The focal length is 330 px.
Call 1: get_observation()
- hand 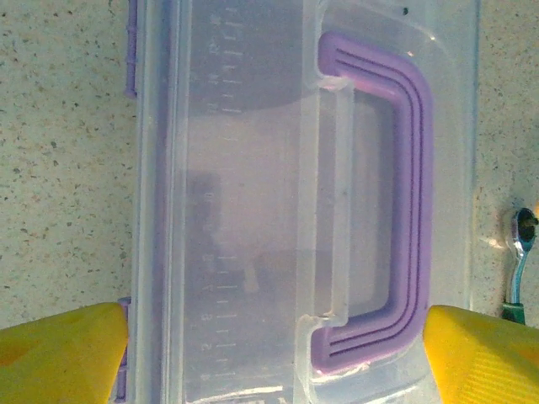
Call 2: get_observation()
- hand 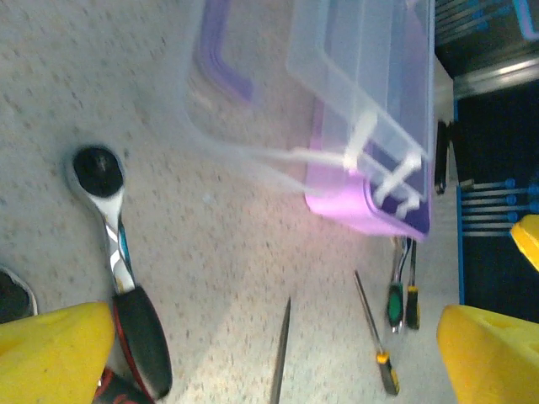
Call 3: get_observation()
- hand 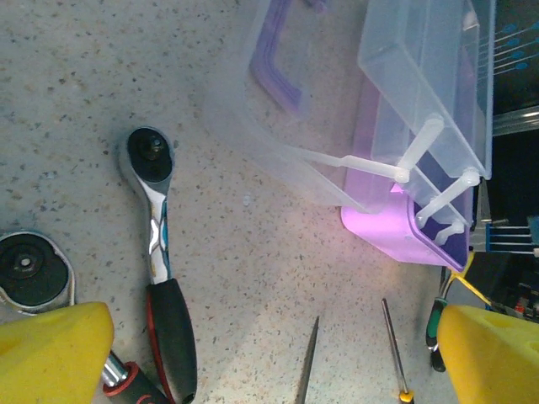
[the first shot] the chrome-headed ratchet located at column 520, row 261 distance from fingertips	317 mm
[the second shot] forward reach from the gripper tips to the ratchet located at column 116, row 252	80 mm
